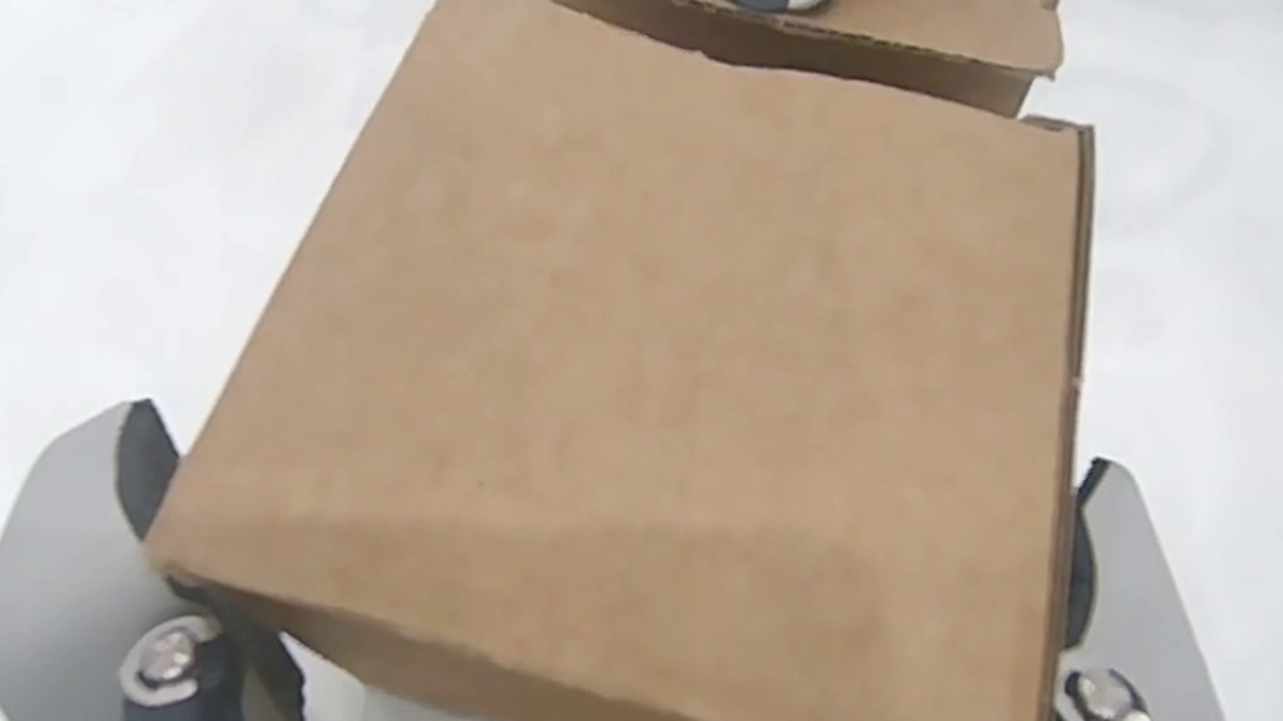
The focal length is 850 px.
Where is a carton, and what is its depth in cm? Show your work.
Location: (667, 335)
Edge pixels: (295, 253), (1071, 436)
Size in pixels = sqrt((1071 - 295)^2 + (436 - 253)^2) = 797 px
Actual size ≈ 8.0 cm
Distance = focal length * actual size / size in pixels = 850 * 8.0 / 797 = 8.5 cm
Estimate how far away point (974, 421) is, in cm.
8.1
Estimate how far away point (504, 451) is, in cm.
7.8
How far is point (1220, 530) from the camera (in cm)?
16.6
